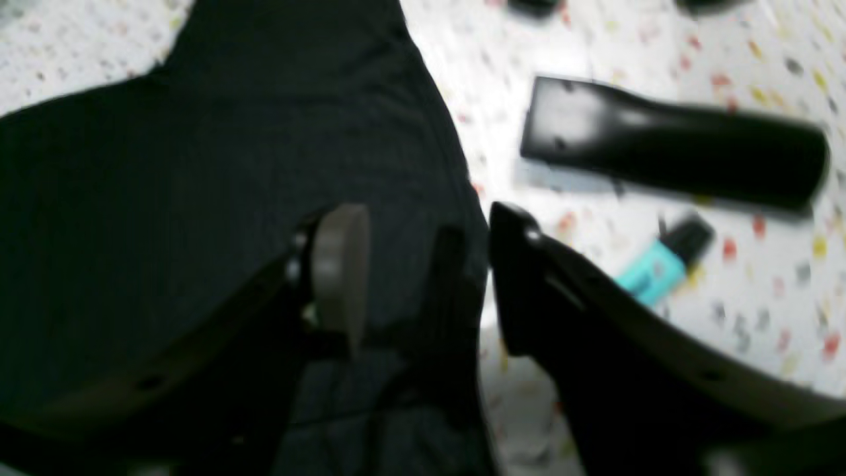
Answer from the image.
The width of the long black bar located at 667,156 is 5 cm.
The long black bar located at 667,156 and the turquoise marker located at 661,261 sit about 7 cm from each other.
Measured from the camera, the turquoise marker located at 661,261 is 22 cm away.
